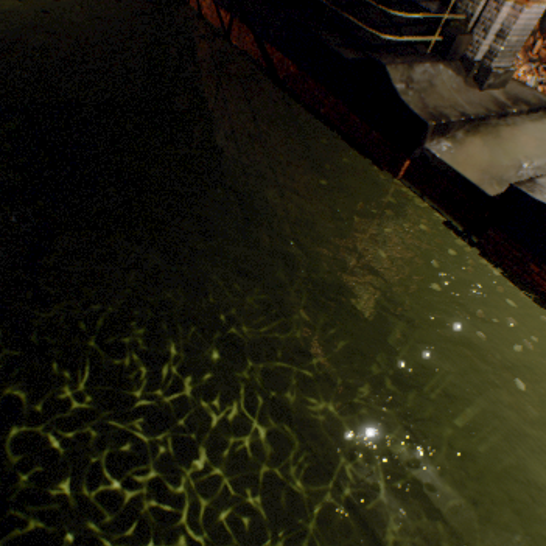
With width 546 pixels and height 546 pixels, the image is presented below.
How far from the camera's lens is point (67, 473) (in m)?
7.83

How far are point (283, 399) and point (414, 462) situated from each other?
268 centimetres

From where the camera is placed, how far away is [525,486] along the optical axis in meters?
8.74

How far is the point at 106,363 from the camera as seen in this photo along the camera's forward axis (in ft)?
31.2

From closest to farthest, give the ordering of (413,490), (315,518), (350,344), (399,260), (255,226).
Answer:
(315,518)
(413,490)
(399,260)
(350,344)
(255,226)

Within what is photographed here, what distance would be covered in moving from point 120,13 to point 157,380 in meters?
9.90

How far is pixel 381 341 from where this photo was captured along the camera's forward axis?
34.9 feet

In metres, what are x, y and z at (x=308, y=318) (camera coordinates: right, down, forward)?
(0.76, 1.05, 11.16)

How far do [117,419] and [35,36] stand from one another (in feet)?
32.2

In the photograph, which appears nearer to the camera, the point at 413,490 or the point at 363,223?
the point at 413,490

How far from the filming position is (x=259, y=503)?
836 centimetres

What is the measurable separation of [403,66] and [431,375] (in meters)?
5.65

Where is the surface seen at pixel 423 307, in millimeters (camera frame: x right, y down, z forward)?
(2840, 697, 9774)

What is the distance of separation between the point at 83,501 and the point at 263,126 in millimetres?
8735

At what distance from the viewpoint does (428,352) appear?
31.8 ft

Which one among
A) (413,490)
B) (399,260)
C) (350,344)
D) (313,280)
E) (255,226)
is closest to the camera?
(413,490)

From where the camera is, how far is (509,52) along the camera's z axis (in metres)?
10.0

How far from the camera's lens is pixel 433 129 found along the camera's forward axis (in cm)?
873

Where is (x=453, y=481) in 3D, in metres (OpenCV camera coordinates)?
(3.25, 3.83, 9.13)

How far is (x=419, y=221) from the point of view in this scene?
942 centimetres

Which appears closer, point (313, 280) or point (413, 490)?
point (413, 490)

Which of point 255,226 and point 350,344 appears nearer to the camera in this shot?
point 350,344

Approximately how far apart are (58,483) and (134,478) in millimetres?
1241
